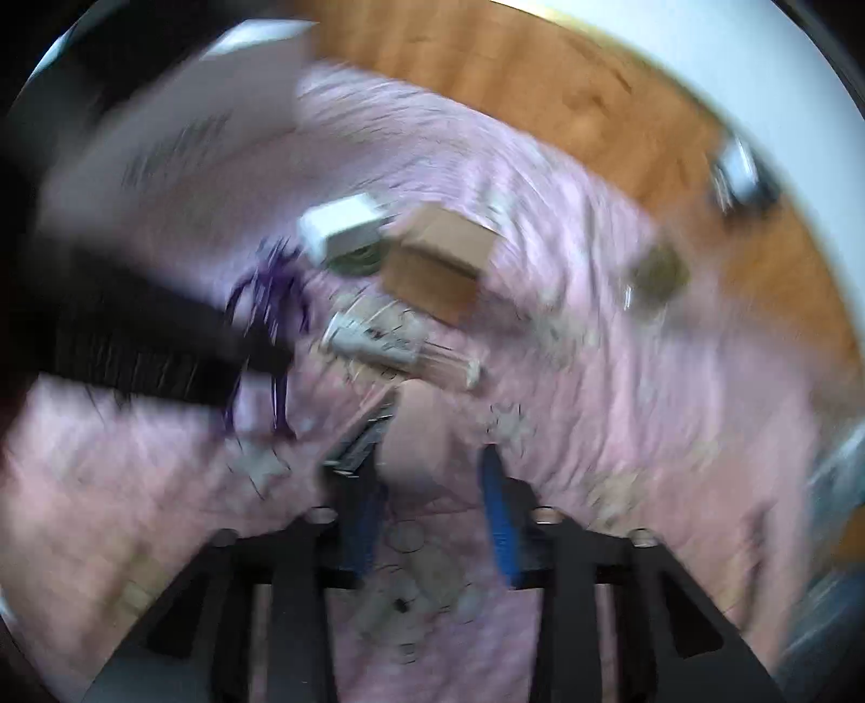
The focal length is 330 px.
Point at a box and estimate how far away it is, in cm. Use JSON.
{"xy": [437, 259], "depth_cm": 15.9}
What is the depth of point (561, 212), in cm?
30.4
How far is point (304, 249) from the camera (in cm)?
19.0
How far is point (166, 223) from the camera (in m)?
0.17
